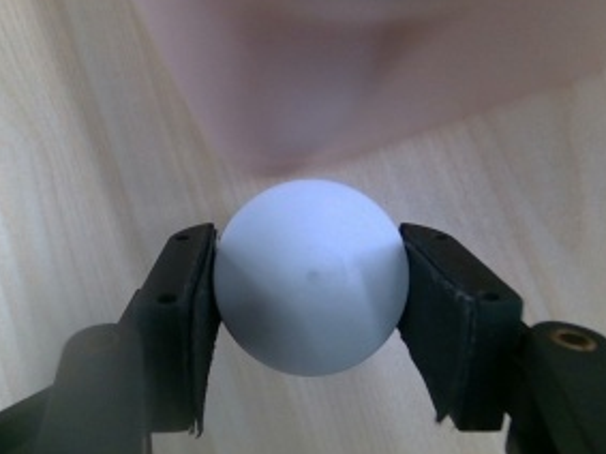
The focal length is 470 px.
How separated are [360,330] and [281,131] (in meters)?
0.078

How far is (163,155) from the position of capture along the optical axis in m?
0.145

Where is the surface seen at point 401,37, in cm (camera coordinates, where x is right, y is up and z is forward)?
(3.1, 6.1, 15.3)

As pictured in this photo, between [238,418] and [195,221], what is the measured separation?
6.5cm

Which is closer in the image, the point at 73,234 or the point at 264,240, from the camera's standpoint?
the point at 264,240

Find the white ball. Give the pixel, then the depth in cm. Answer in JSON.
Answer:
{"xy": [309, 275], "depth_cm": 9.0}

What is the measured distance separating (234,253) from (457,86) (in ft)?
0.336

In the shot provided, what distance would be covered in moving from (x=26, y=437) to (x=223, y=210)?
95 mm

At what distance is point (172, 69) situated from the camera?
14.5 cm

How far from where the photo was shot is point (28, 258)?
14.0 cm

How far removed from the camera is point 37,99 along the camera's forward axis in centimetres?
14.1

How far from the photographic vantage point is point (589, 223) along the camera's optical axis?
160 millimetres

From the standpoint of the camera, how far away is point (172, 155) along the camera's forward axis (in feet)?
0.477

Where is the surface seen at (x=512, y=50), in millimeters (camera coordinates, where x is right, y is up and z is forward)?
(67, 57, 157)

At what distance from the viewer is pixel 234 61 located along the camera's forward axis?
0.483 feet

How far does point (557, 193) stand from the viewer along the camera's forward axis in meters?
0.159

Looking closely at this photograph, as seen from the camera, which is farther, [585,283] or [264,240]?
[585,283]
